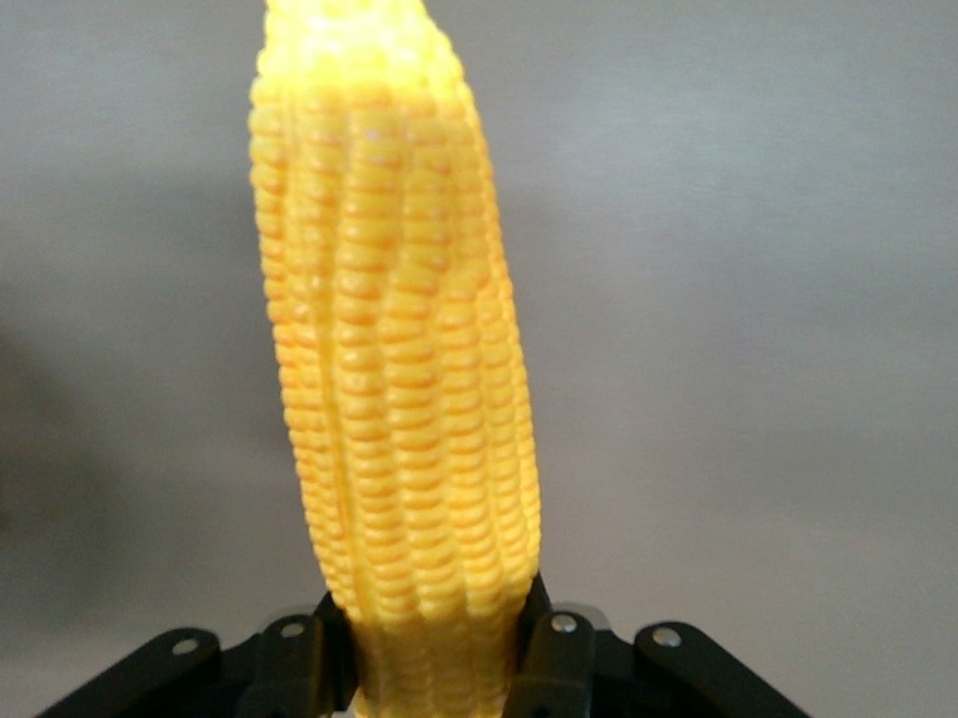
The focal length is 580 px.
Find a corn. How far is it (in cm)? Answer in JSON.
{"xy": [391, 310], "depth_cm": 9.3}
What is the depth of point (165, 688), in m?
0.097
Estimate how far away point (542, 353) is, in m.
0.290
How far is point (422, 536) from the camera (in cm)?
10.5
